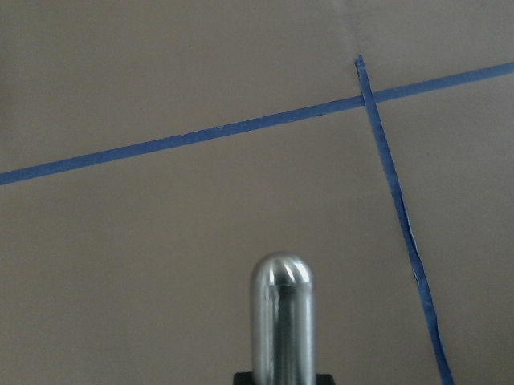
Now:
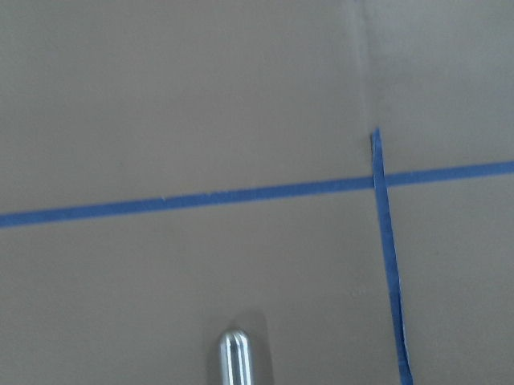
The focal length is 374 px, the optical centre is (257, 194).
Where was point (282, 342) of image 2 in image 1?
[303, 246]
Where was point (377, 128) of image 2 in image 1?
[359, 55]
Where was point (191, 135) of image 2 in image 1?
[199, 78]
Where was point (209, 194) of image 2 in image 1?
[221, 126]
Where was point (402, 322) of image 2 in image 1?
[406, 216]
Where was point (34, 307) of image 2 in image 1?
[78, 242]
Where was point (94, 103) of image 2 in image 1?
[111, 60]
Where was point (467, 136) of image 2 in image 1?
[437, 53]
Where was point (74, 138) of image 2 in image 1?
[97, 92]
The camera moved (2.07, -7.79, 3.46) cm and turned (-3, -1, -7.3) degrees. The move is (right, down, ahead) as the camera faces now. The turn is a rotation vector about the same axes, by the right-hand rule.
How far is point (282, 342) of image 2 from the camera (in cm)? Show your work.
Match in image 1: (303, 246)
Lens distortion: small
With the camera's turn undone = (303, 246) rotated by (3, 1, 7.3) degrees = (304, 232)
Shift in y = 232 − 342 = -110 px
Pixels from centre = 232 − 194 = 38 px
Depth = (focal length × move down − pixels from centre × move ahead) ÷ shift = (374 × (-7.79) − 38 × 3.46) ÷ (-110) = (-2913.46 − 131.48) ÷ (-110) = -3044.94 ÷ (-110) = 27.7 cm
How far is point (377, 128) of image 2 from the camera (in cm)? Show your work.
Match in image 1: (359, 55)
Lens distortion: small
With the camera's turn undone = (359, 55) rotated by (3, 1, 7.3) degrees = (387, 47)
Shift in y = 47 − 128 = -81 px
Pixels from centre = 47 − 194 = -147 px
Depth = (focal length × move down − pixels from centre × move ahead) ÷ shift = (374 × (-7.79) − (-147) × 3.46) ÷ (-81) = (-2913.46 − (-508.62)) ÷ (-81) = -2404.84 ÷ (-81) = 29.7 cm
